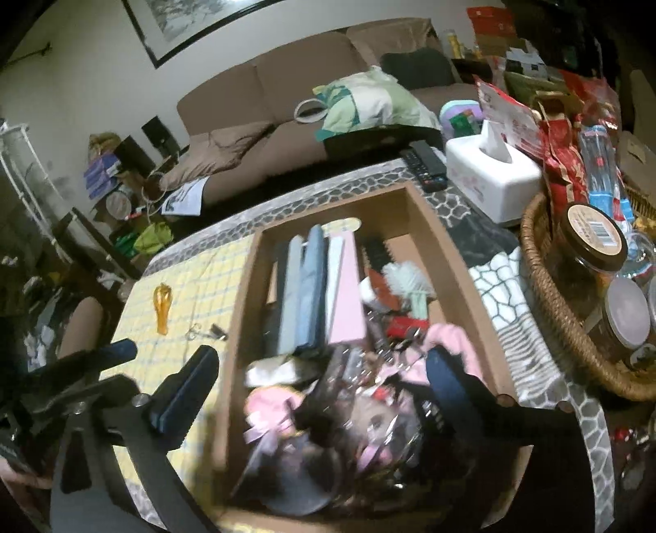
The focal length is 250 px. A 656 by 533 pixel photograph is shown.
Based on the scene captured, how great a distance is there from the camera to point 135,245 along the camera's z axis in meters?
1.224

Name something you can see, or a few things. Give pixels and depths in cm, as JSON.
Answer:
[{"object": "cardboard box", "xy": [447, 263], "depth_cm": 21.0}, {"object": "white tissue box", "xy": [492, 176], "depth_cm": 26.8}, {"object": "green brush", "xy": [412, 283], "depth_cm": 25.9}, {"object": "black remote", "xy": [427, 164], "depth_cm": 43.7}, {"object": "brown sofa", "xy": [287, 82], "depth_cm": 116.1}]

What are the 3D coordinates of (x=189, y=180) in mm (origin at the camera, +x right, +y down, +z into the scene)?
(-647, -447, 1056)

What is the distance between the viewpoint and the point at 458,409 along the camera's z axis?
71 mm

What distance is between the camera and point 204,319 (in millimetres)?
406

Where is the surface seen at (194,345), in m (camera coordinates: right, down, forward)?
(-0.213, 0.123, 0.371)

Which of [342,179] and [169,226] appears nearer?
[342,179]

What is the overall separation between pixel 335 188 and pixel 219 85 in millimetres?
1333

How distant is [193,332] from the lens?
0.393 metres

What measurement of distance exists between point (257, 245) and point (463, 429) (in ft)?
1.018

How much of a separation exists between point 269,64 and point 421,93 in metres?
0.889

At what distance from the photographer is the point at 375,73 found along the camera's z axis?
3.191 feet

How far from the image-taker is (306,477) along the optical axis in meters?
0.152

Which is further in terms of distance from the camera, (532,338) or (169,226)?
(169,226)

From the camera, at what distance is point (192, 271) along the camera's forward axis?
1.709 ft

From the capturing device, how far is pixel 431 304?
0.905ft

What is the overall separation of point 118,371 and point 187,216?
2.881ft
